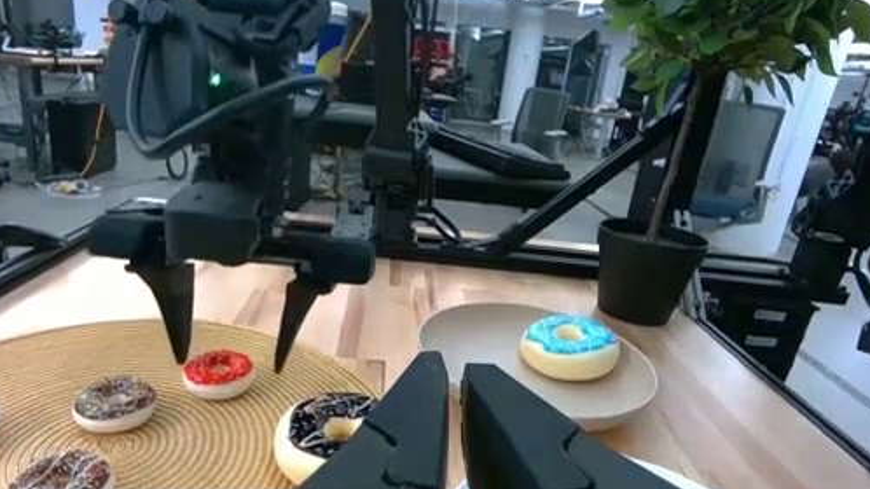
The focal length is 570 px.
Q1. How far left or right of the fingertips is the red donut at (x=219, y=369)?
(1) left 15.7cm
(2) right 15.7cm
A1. (1)

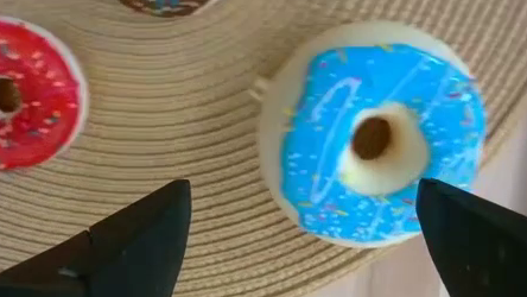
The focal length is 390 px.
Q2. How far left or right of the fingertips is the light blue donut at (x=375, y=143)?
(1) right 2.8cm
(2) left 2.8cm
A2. (1)

